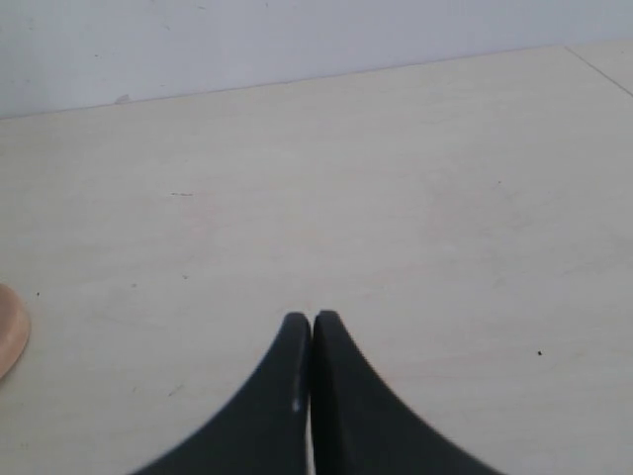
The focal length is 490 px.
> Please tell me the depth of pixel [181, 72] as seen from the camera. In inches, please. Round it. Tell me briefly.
About 25 in.
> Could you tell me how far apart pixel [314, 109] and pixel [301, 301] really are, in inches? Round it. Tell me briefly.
Around 12 in.
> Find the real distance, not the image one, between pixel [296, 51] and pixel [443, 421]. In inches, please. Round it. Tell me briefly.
Just about 20 in.
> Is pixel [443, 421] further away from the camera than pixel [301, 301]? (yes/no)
no
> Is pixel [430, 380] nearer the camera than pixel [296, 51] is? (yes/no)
yes
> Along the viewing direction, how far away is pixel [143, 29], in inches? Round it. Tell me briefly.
About 24 in.
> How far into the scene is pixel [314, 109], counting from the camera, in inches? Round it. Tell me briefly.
Somewhere near 23 in.
